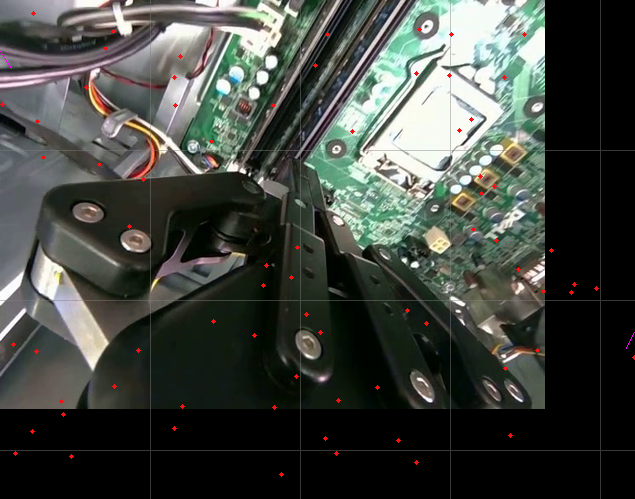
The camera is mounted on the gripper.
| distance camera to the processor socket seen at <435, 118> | 17.9 centimetres |
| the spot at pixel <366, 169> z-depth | 20.2 centimetres |
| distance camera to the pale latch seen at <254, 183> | 12.3 centimetres |
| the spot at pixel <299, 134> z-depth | 19.1 centimetres |
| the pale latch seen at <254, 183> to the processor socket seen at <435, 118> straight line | 11.5 centimetres |
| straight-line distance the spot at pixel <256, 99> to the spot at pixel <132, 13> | 7.5 centimetres |
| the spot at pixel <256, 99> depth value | 17.9 centimetres |
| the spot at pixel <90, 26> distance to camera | 12.0 centimetres |
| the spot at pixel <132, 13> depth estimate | 11.8 centimetres |
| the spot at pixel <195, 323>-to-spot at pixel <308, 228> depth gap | 4.6 centimetres |
